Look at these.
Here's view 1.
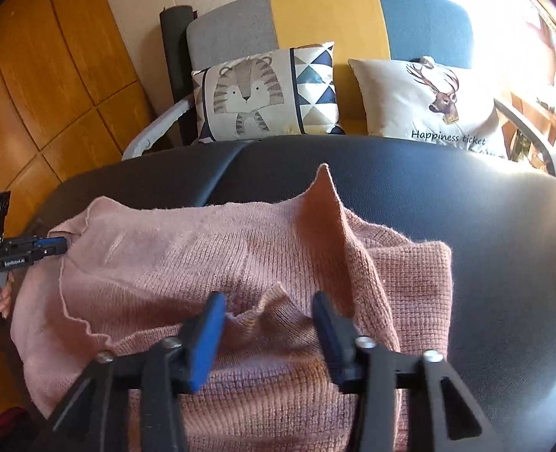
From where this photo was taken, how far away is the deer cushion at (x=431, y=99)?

18.9in

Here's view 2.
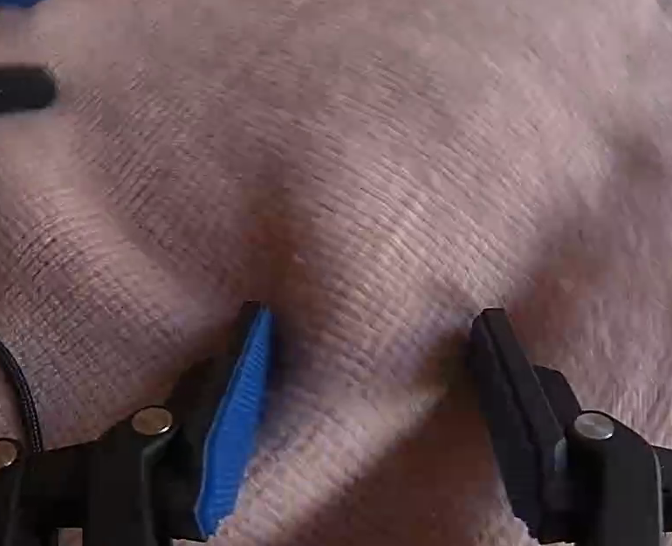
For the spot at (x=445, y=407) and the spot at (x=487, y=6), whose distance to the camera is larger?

the spot at (x=487, y=6)

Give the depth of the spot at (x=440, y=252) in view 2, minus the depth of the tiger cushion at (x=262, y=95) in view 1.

-20.6in

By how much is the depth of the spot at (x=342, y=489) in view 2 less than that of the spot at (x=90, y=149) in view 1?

27.7in

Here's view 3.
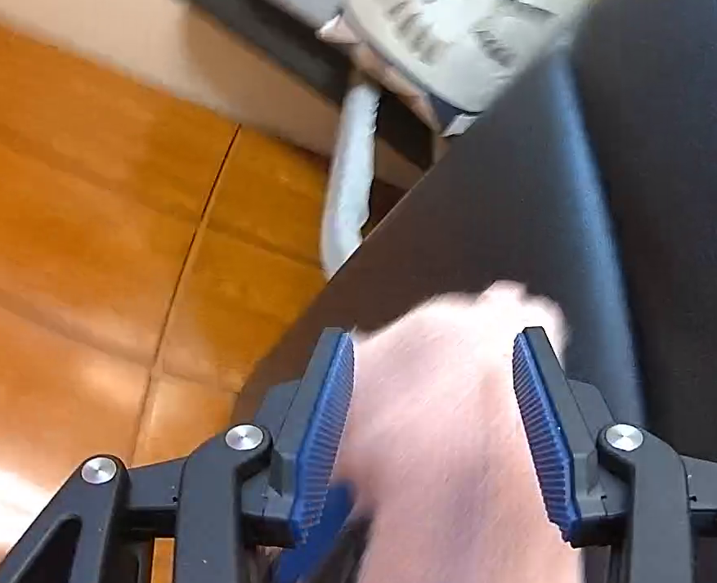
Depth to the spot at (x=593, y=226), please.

8.7in

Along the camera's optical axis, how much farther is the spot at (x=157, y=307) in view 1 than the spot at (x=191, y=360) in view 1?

2.6in

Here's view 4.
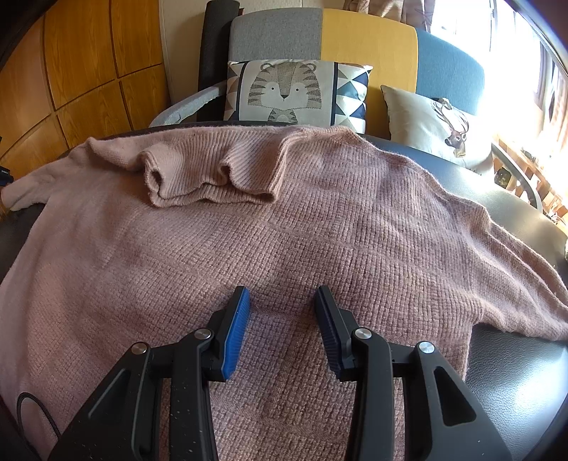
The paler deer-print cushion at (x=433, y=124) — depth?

20.3in

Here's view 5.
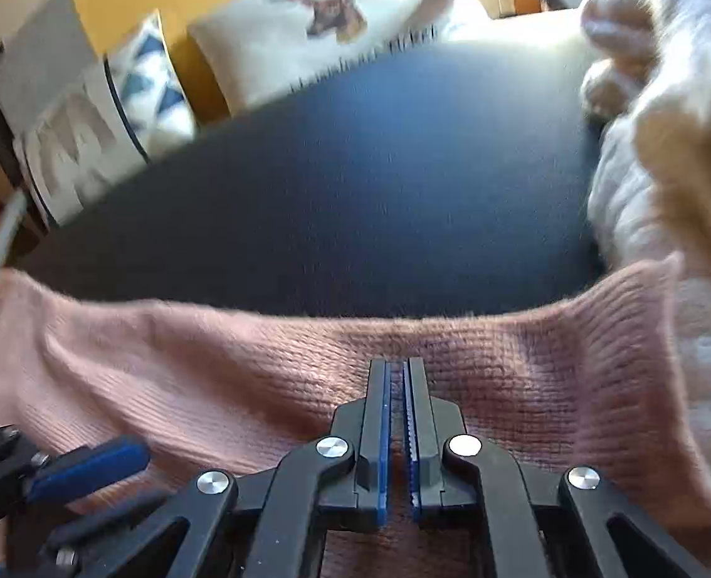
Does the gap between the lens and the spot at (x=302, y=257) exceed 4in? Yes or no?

yes

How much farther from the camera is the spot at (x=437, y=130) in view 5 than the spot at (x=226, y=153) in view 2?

2.7in

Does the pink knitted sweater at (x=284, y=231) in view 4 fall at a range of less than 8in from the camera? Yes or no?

yes

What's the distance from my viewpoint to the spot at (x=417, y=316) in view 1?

4.5in

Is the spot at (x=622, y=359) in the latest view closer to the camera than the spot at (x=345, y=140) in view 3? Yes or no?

yes

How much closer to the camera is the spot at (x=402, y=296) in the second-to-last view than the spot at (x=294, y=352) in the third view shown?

22.1in

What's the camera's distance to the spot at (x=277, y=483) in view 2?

4.5in

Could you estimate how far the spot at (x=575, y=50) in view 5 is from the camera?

8.7in

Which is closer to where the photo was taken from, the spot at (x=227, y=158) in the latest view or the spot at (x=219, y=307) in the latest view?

the spot at (x=219, y=307) in the latest view

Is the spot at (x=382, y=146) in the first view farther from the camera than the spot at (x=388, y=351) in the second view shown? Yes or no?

yes

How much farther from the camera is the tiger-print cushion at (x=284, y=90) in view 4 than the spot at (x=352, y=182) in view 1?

14.1in

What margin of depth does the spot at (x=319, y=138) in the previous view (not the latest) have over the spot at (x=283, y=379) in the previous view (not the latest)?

5.4in

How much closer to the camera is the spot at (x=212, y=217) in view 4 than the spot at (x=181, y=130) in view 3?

44.4in

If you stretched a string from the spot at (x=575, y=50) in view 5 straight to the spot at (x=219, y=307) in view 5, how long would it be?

12.3in

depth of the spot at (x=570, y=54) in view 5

8.6in

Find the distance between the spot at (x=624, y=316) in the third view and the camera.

7.4in

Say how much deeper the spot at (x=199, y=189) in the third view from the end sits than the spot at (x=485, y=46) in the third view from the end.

24.4in

